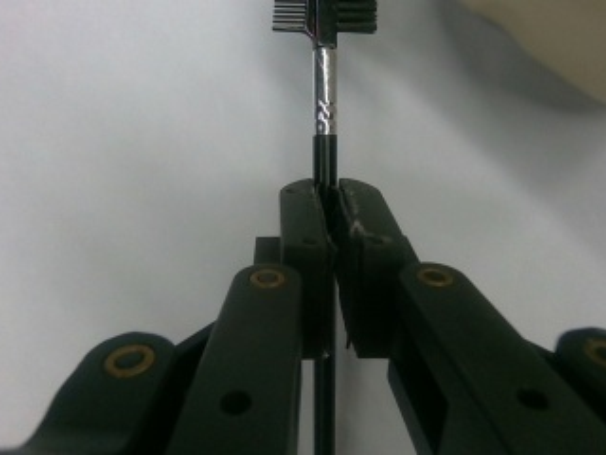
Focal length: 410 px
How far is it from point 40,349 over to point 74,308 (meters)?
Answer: 0.017 meters
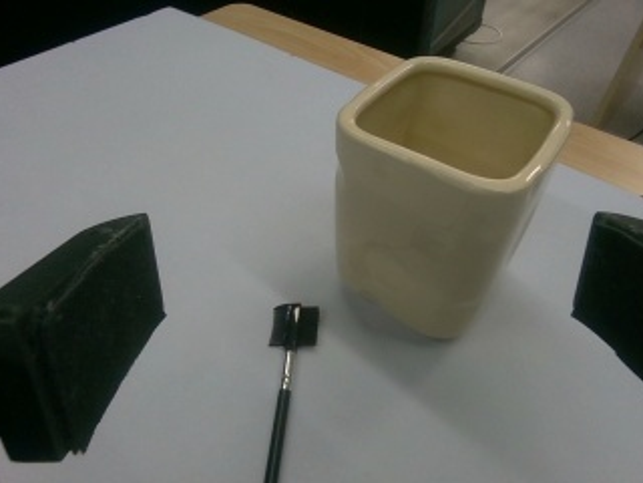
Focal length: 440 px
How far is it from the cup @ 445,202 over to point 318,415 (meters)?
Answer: 0.115 meters
